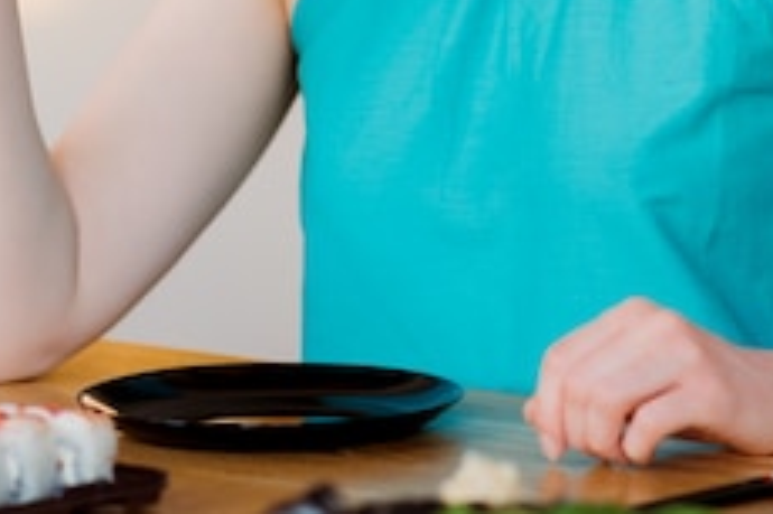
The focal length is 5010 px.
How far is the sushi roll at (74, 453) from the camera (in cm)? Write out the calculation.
Opposite edges: (38, 409), (112, 479)
Real size ≈ 4.2 cm
Size in pixels = √((112 − 38)² + (479 − 409)²) = 102 px
Distance from the camera = focal length × real size ÷ size in pixels = 5010 × 4.2 ÷ 102 = 206.3 cm
